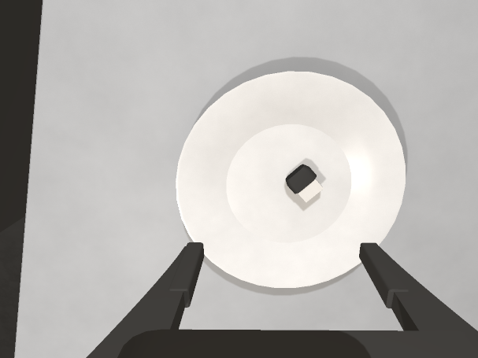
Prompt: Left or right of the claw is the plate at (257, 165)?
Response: Pretty sure it's left.

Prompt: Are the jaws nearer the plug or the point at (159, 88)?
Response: The plug is closer.

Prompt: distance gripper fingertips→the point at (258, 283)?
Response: 256 millimeters.

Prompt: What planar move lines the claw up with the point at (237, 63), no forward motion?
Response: It needs 29 millimeters to the left and 75 millimeters up.

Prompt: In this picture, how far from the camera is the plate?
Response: Its depth is about 341 millimeters.

